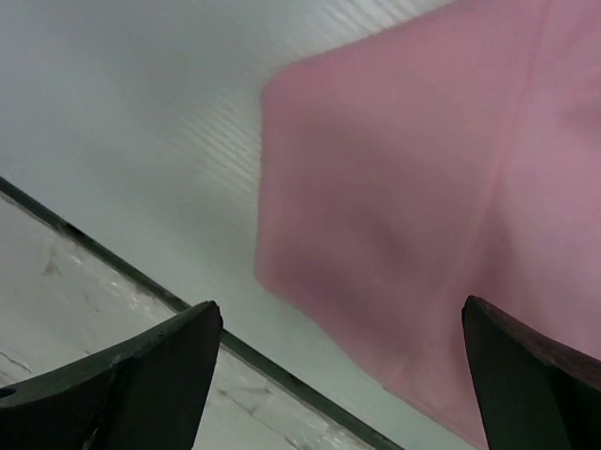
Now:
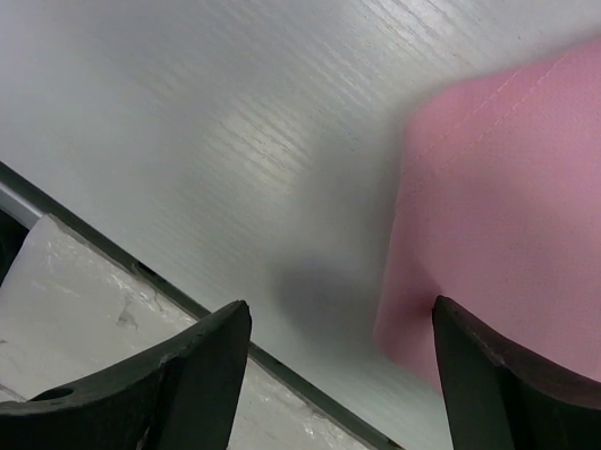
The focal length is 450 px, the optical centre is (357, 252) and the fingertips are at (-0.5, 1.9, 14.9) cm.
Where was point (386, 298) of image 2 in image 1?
[262, 236]
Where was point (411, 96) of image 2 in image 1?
[265, 71]
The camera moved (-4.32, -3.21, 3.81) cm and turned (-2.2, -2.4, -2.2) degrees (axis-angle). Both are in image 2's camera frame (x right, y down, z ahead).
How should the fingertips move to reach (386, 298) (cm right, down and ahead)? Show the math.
Match in image 1: (262, 236)
Lens distortion: small
Without the rotation = (262, 236) rotated by (2.2, 2.4, 2.2) degrees = (282, 216)
Disparity in x = 282 - 386 = -104 px
Pixels from centre = 282 - 357 = -75 px
Depth = (focal length × move right - pixels from centre × move ahead) / disparity = (450 × (-4.32) - (-75) × 3.81) / (-104) = (-1944 - (-285.75)) / (-104) = -1658.25 / (-104) = 15.9 cm
Right of the camera = (x - centre x) × depth / focal length = (386 - 357) × 15.9 / 450 = 1.0 cm
Down from the camera = (y - centre y) × depth / focal length = (298 - 252) × 15.9 / 450 = 1.6 cm
From the fingertips = (right, down, depth) - fingertips = (1.0, 1.6, 15.9) - (-0.5, 1.9, 14.9) = (1.5, -0.3, 1.0) cm
Between the fingers? maybe
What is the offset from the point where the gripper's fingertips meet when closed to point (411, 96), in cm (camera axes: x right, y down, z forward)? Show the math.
Match in image 1: (265, 71)
Lens distortion: small
Without the rotation = (265, 71) rotated by (2.2, 2.4, 2.2) degrees = (291, 49)
Disparity in x = 291 - 411 = -120 px
Pixels from centre = 291 - 357 = -66 px
Depth = (focal length × move right - pixels from centre × move ahead) / disparity = (450 × (-4.32) - (-66) × 3.81) / (-120) = (-1944 - (-251.46)) / (-120) = -1692.54 / (-120) = 14.1 cm
Right of the camera = (x - centre x) × depth / focal length = (411 - 357) × 14.1 / 450 = 1.7 cm
Down from the camera = (y - centre y) × depth / focal length = (96 - 252) × 14.1 / 450 = -4.9 cm
From the fingertips = (right, down, depth) - fingertips = (1.7, -4.9, 14.1) - (-0.5, 1.9, 14.9) = (2.2, -6.8, -0.8) cm
Between the fingers? no
